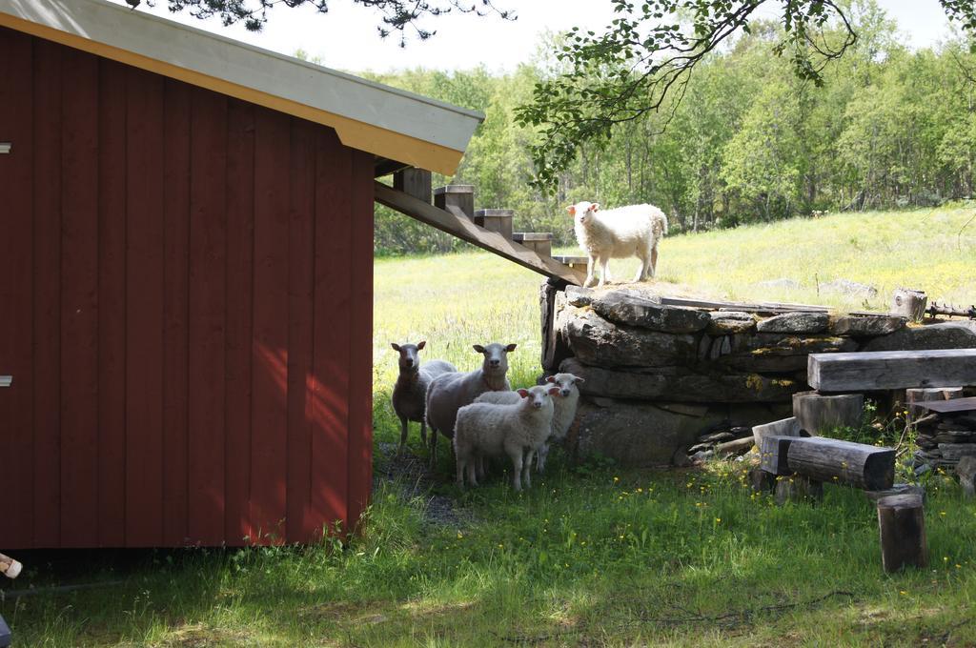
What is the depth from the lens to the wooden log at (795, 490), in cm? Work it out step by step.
Edge pixels: (774, 489), (823, 491)
True size across the view ≈ 38.3 cm
Size in pixels = √((823 − 774)² + (491 − 489)²) = 49 px
Focal length ≈ 950 px
Depth = focal length × true size ÷ size in pixels = 950 × 38.3 ÷ 49 = 742.6 cm
